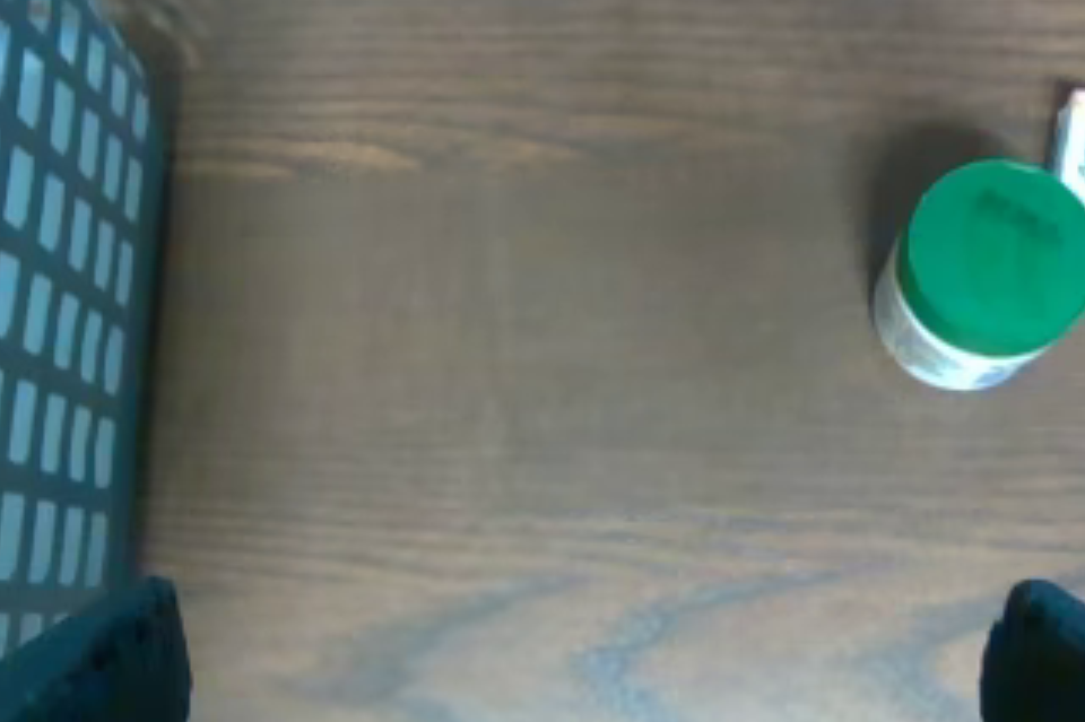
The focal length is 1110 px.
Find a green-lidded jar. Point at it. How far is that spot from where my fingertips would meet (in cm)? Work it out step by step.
Where the fingertips would meet: at (566, 641), depth: about 9.5 cm
Green-lidded jar: at (995, 266), depth: about 37.1 cm
Ahead = object depth - fingertip depth = 37.1 - 9.5 = 27.6 cm
Right of the fingertips: about 14.2 cm
Down from the fingertips: about -2.9 cm
Straight-line distance = sqrt(ahead^2 + right^2 + down^2) = sqrt(27.6^2 + 14.2^2 + (-2.9)^2) = 31.2 cm
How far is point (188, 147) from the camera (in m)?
0.51
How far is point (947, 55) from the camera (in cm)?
48.8
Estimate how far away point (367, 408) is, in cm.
46.6
